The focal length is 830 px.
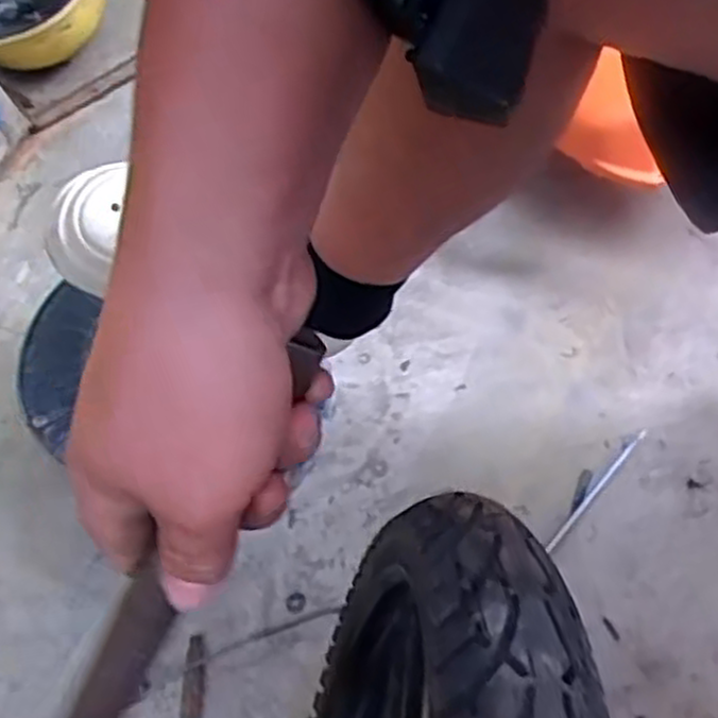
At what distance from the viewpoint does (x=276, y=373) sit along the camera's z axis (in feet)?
0.769

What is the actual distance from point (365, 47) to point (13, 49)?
0.949 meters

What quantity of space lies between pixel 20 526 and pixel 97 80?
0.630 m

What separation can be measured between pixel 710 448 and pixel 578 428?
12.9 centimetres

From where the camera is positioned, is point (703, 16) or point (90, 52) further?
point (90, 52)

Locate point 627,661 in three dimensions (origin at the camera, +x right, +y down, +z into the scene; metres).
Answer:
(0.236, 0.266, 0.729)

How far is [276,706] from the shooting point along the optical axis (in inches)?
28.80

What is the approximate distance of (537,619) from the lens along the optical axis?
292 mm

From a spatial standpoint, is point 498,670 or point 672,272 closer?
point 498,670

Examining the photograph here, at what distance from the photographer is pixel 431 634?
0.299 m

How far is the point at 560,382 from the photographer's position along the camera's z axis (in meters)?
0.865

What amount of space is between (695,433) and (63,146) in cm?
85.6

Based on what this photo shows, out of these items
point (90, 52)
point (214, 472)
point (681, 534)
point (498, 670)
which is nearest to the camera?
point (214, 472)

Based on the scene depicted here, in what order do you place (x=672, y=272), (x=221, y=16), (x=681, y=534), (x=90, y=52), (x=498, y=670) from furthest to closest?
(x=90, y=52)
(x=672, y=272)
(x=681, y=534)
(x=498, y=670)
(x=221, y=16)

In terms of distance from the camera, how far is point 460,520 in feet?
1.194

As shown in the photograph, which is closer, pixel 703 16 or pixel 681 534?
pixel 703 16

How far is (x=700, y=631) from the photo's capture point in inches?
28.96

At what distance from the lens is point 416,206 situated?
19.21 inches

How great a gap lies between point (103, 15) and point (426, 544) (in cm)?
98.0

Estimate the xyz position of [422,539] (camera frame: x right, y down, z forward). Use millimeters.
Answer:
(28, 80, 369)

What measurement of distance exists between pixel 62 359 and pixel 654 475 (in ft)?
1.873

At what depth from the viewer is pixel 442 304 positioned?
3.001 feet

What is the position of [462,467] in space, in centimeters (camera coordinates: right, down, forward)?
(10.2, 10.7, 81.8)
